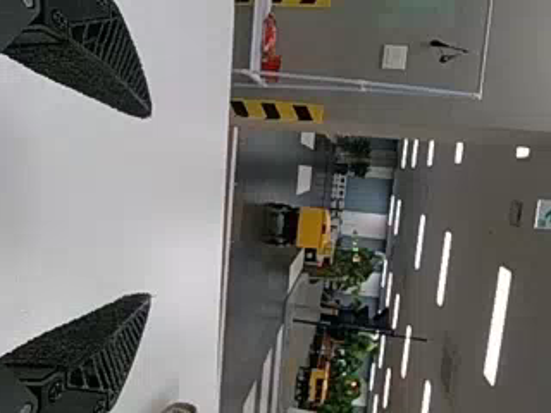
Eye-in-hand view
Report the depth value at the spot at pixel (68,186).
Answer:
0.30 m.
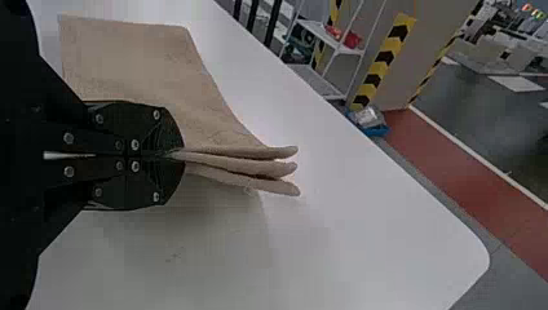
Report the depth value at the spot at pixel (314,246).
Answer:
0.26 m.
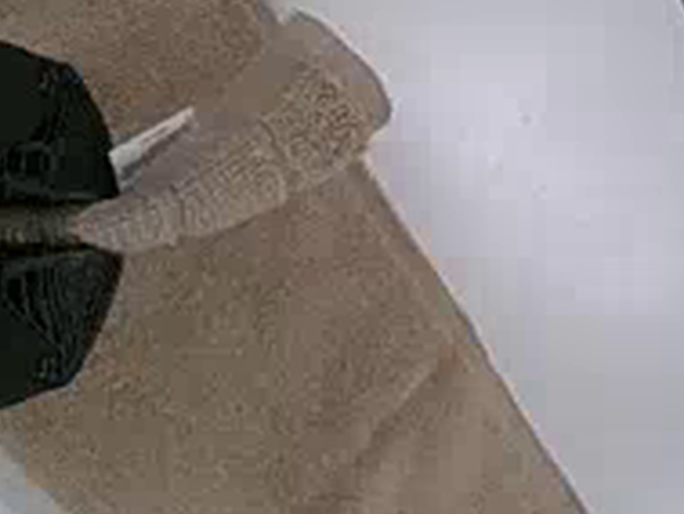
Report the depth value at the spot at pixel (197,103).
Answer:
0.27 m.
